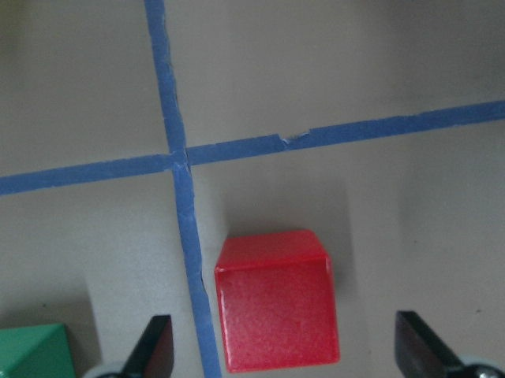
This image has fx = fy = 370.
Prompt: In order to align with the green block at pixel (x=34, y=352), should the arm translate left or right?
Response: Left

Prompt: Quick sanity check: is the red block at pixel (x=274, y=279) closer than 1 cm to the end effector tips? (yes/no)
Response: No

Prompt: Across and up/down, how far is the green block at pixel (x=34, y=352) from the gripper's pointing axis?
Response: Left: 12.0 cm / down: 2.5 cm

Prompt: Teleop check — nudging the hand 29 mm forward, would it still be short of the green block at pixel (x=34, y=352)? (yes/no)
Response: No

